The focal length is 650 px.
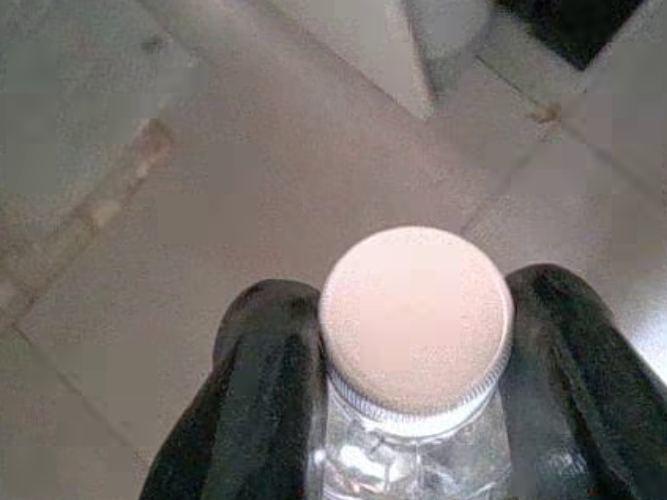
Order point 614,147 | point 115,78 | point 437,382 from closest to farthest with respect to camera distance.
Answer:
point 437,382, point 614,147, point 115,78

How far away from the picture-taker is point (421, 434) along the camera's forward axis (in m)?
0.088

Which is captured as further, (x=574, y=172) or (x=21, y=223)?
(x=21, y=223)

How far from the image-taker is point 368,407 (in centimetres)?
8.4

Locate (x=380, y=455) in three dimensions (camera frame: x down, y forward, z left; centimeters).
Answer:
(3.2, 10.1, -0.8)

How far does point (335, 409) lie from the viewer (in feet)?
0.308

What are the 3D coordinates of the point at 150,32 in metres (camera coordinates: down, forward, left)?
(-0.257, 0.773, 0.215)

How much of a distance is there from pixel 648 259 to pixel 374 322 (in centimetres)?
61.6

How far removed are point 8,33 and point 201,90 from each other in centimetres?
29.2

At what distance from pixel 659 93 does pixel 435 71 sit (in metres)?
0.230

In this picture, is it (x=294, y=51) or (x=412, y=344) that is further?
(x=294, y=51)

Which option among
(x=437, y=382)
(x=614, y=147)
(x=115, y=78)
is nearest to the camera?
(x=437, y=382)

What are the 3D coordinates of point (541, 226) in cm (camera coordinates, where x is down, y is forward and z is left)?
(-2.4, 64.7, -21.3)

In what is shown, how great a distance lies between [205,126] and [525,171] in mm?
363

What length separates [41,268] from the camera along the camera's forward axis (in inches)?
31.48

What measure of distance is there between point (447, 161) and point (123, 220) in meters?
0.386

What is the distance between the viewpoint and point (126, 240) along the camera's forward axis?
0.773 metres

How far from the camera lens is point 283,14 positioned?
28.43 inches

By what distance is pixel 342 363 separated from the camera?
8.4 cm

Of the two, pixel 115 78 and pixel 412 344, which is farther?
pixel 115 78

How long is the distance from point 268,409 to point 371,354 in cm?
2.2

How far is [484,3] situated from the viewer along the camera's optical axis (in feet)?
1.764

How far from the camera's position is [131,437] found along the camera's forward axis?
29.91 inches
